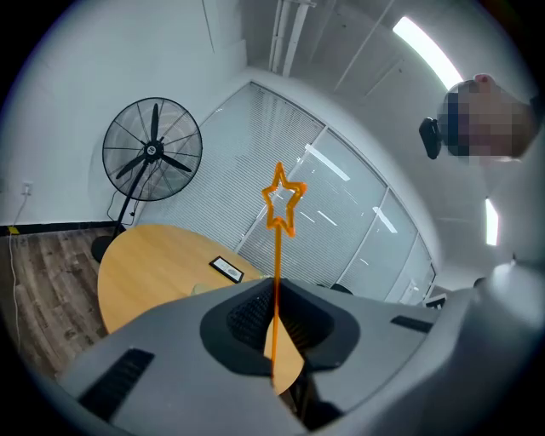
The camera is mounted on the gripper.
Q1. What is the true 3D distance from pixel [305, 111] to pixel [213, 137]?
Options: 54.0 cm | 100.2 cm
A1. 100.2 cm

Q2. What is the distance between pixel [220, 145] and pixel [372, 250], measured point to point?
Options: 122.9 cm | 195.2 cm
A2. 195.2 cm

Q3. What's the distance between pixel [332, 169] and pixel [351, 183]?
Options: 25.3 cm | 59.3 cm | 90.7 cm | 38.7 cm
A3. 25.3 cm

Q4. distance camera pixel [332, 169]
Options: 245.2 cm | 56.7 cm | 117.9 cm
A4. 117.9 cm

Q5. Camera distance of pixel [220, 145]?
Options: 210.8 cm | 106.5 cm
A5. 106.5 cm

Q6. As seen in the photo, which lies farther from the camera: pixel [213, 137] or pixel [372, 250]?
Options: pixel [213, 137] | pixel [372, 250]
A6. pixel [372, 250]

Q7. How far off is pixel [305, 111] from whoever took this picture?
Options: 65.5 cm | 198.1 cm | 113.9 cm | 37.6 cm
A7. 113.9 cm

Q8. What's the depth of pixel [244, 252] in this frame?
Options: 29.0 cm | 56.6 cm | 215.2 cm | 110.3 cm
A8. 110.3 cm

